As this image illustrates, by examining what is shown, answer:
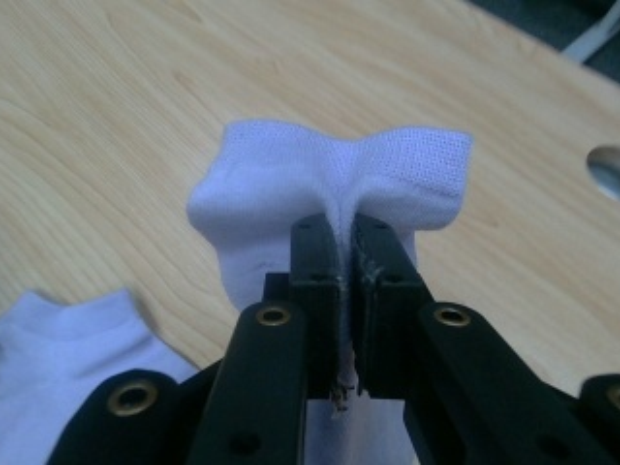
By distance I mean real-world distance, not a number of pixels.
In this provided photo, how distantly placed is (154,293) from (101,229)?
53 millimetres

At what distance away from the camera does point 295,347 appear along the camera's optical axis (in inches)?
2.53

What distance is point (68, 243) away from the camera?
234 mm

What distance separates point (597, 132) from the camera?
0.313 metres

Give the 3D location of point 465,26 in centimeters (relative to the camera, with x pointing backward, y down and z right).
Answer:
(-36.2, -17.6, 13.3)

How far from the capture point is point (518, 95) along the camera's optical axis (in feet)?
1.066

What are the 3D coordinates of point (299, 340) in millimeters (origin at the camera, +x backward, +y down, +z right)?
(-66, 17, -2)

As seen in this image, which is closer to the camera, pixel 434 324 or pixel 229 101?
pixel 434 324

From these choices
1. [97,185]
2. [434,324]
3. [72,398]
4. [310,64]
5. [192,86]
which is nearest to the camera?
[434,324]

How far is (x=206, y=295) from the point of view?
22.7 centimetres

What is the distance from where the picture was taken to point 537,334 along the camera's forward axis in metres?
0.235

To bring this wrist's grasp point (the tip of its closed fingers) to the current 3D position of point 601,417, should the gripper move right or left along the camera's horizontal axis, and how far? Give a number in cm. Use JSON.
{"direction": "right", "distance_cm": 3.2}

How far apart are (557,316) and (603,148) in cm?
14.6

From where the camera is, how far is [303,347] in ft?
0.212

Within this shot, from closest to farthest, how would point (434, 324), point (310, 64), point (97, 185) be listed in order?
point (434, 324), point (97, 185), point (310, 64)

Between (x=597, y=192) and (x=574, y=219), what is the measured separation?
32 millimetres

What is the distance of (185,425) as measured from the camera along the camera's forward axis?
5.8 cm

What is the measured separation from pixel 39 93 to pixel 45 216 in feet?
0.338

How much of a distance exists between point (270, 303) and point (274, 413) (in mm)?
25

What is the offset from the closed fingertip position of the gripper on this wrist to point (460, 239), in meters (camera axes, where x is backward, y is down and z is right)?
(-0.147, -0.002, 0.086)

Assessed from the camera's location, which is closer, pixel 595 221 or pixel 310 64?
pixel 595 221

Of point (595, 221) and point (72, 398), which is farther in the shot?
point (595, 221)

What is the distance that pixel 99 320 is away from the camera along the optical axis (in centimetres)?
20.1

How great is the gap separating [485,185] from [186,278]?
0.198 metres

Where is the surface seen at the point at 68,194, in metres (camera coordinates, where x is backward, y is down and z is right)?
(-0.249, -0.023, -0.146)

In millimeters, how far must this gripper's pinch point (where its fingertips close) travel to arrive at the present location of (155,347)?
134

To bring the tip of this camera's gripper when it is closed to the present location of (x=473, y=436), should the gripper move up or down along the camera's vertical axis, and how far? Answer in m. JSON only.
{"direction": "down", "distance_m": 0.019}
